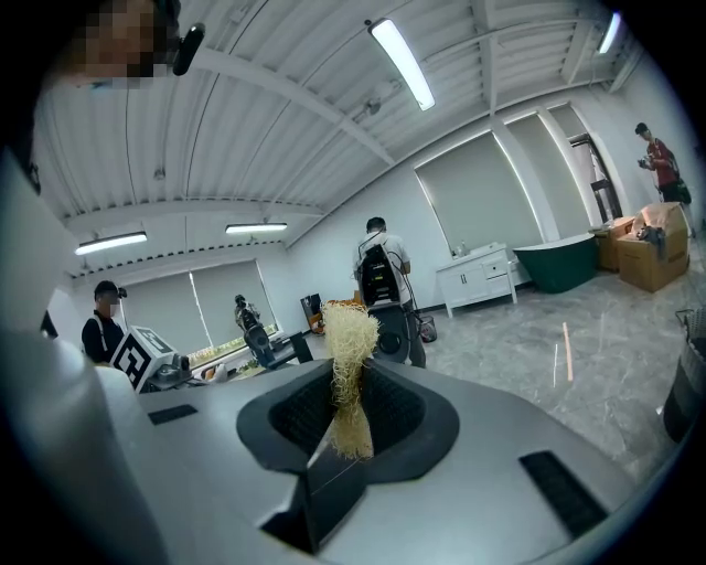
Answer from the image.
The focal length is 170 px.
[INFO] depth difference (the point at x=246, y=255 farther than the point at x=238, y=164): 2.34 m
[INFO] measured distance the point at x=265, y=211 to the point at x=238, y=164: 1.04 m
[INFO] camera range to the point at x=207, y=348: 2.94 m
[INFO] extra depth of the point at x=312, y=283 over the point at x=214, y=372: 2.25 m
[INFO] measured depth of the point at x=265, y=211: 2.64 m
[INFO] camera-to-point at x=402, y=205 distance: 2.88 m
